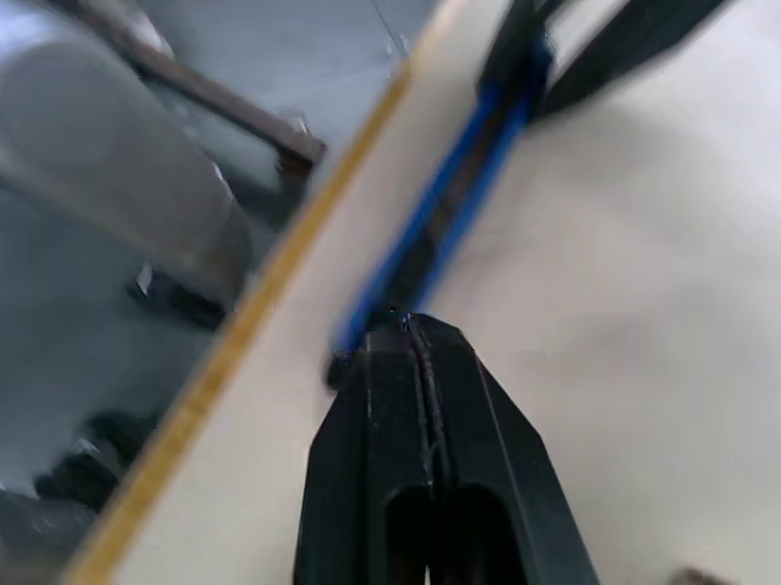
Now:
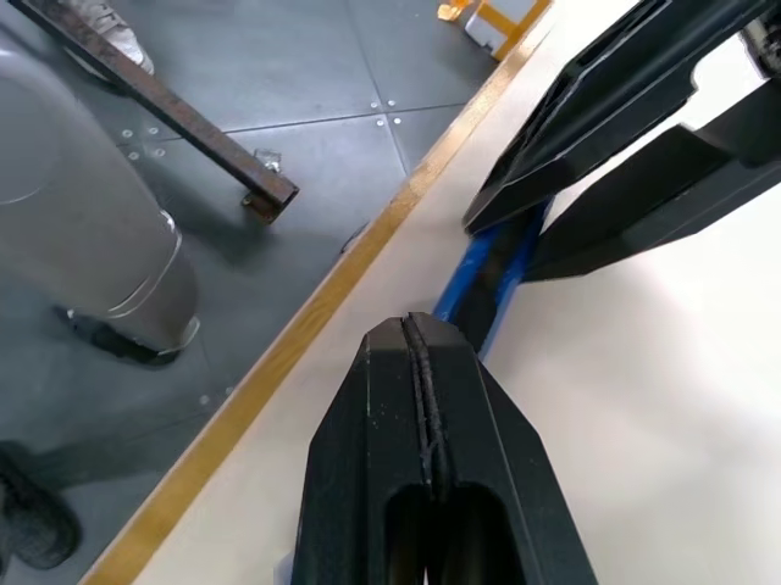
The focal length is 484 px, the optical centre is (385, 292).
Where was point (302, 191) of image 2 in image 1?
[330, 148]
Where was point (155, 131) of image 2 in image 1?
[185, 111]
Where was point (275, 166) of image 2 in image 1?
[301, 126]
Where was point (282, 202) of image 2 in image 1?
[313, 161]
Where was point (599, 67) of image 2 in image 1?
moved
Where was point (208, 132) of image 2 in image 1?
[233, 102]
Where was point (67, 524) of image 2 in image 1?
hidden
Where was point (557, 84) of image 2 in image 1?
out of view
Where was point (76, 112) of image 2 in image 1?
[123, 77]
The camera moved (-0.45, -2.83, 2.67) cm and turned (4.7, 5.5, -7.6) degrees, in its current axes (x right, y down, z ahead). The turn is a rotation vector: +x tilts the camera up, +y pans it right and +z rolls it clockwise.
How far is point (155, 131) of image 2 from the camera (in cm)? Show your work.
Same point in image 1: (185, 111)
Lens distortion: small
Without the rotation = (185, 111) rotated by (-4.7, -5.5, 7.6) degrees = (159, 120)
Disparity in y = 120 - 131 = -11 px
Pixels from centre = 120 - 292 = -172 px
Depth = (focal length * move down - pixels from centre * move ahead) / disparity = (484 * (-2.83) - (-172) * 2.67) / (-11) = (-1369.72 - (-459.24)) / (-11) = -910.48 / (-11) = 82.8 cm
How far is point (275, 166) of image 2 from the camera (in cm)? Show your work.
Same point in image 1: (301, 126)
Lens distortion: small
Without the rotation = (301, 126) rotated by (-4.7, -5.5, 7.6) degrees = (275, 154)
Disparity in y = 154 - 166 = -12 px
Pixels from centre = 154 - 292 = -138 px
Depth = (focal length * move down - pixels from centre * move ahead) / disparity = (484 * (-2.83) - (-138) * 2.67) / (-12) = (-1369.72 - (-368.46)) / (-12) = -1001.26 / (-12) = 83.4 cm
